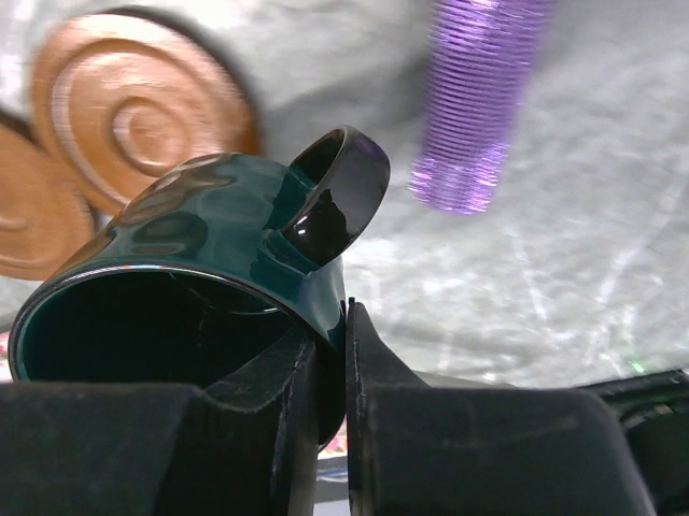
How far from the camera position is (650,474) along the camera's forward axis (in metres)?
0.281

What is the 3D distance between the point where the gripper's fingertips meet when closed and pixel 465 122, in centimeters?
9.1

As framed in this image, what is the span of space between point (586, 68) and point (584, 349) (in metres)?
0.191

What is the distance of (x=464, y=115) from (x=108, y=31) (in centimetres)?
15.3

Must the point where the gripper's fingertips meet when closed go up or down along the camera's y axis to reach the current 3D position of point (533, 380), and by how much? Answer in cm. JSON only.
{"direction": "down", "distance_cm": 7.4}

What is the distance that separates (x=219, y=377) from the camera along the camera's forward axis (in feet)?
0.530

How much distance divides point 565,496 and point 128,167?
23.7 cm

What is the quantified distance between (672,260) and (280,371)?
0.253 m

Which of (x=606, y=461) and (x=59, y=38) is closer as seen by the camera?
(x=606, y=461)

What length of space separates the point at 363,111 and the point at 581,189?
0.120 meters

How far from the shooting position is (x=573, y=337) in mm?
283

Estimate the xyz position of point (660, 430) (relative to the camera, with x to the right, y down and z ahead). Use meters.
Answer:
(0.211, 0.120, 0.287)

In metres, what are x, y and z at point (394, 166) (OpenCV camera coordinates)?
(0.021, -0.046, 0.217)

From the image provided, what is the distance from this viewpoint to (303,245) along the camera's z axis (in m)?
0.112

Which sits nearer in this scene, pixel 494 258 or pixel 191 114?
pixel 191 114

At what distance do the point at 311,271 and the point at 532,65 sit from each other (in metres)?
0.142

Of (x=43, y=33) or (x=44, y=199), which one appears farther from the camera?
(x=44, y=199)

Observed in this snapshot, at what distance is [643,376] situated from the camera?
30.4 centimetres

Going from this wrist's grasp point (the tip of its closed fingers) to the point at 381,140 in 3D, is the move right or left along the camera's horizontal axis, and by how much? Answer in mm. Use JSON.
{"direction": "right", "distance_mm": 20}

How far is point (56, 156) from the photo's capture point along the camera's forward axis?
21.4 cm

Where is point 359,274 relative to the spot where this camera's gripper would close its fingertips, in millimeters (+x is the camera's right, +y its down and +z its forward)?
(9, -7, 112)

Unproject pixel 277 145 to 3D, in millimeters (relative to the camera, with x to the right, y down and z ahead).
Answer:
(-38, -56, 214)

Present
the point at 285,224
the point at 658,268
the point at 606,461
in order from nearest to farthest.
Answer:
the point at 606,461 < the point at 285,224 < the point at 658,268

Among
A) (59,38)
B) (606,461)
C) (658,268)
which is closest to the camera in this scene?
(606,461)

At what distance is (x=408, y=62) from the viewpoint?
186 mm

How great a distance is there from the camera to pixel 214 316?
0.582 ft

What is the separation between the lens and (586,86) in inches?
7.37
